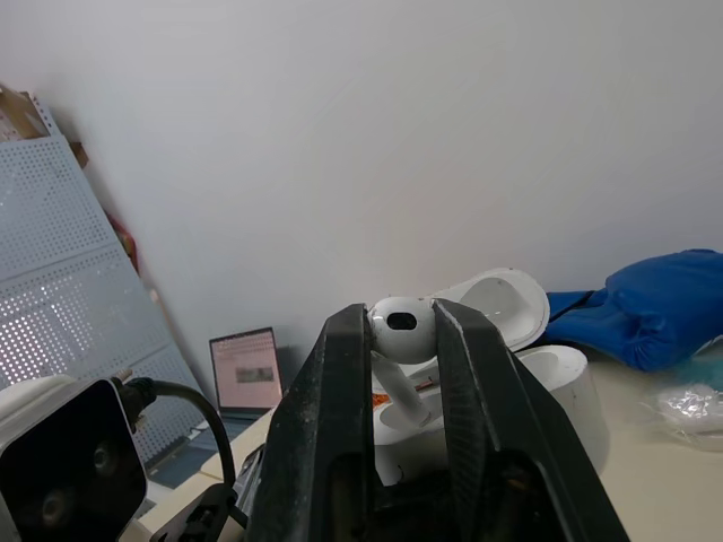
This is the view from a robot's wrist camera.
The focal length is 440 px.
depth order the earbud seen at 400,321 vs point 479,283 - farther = point 479,283
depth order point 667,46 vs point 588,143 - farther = point 588,143
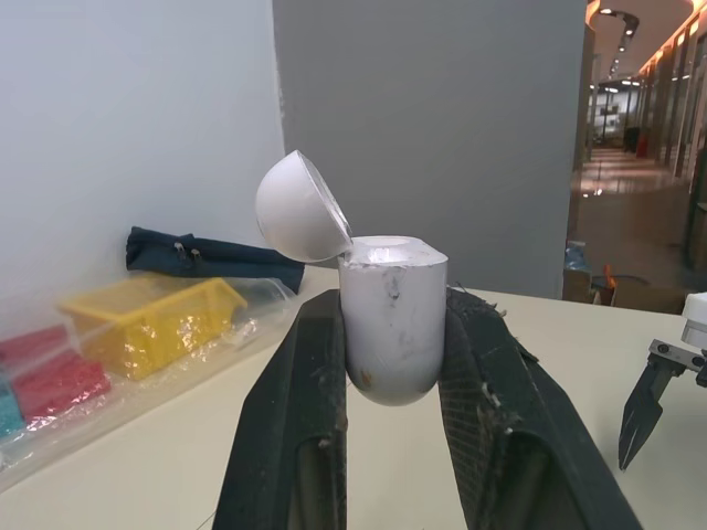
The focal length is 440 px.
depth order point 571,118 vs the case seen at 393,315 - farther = point 571,118
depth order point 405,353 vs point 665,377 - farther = point 665,377
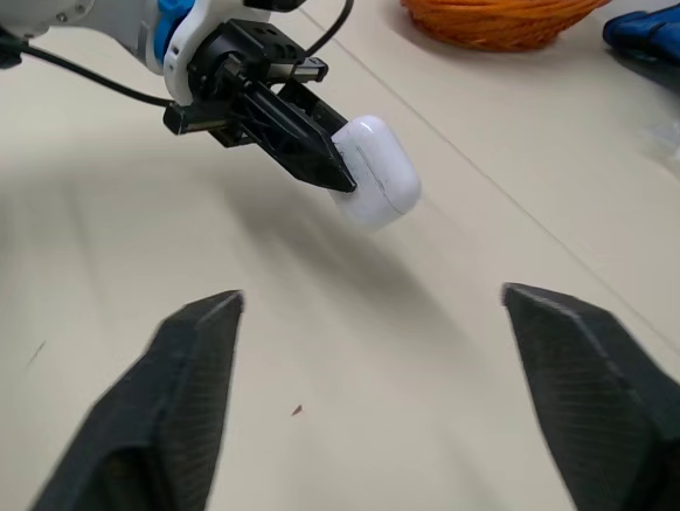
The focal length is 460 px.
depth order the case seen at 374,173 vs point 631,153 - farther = point 631,153
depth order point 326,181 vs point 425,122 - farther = point 425,122
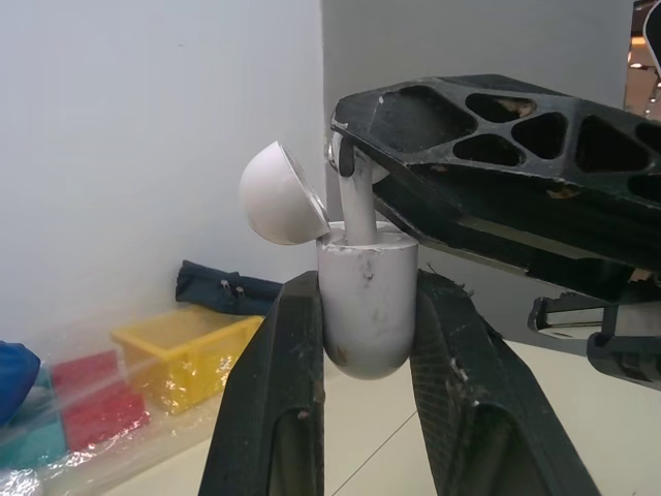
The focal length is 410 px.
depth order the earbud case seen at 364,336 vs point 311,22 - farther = point 311,22
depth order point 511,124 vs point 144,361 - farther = point 144,361
